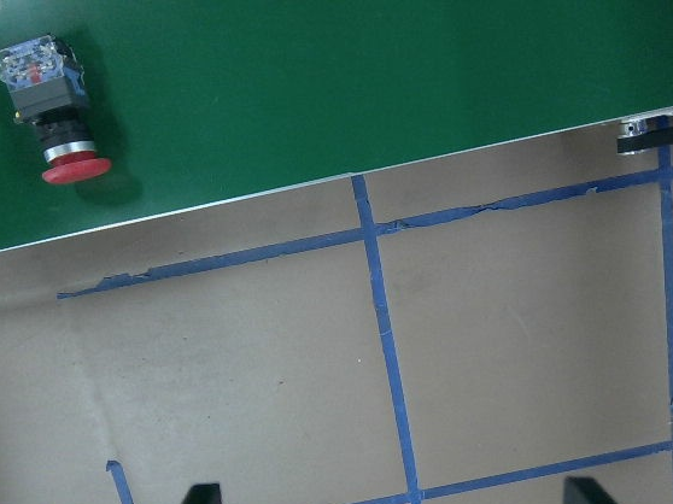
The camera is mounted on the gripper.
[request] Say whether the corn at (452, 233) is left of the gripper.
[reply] I don't see the corn anywhere in the frame.
[request] Any red button in view?
[reply] yes
[request] Find the mildly glossy green belt. Give the pixel, then the depth in mm.
[reply] (381, 71), 346 mm
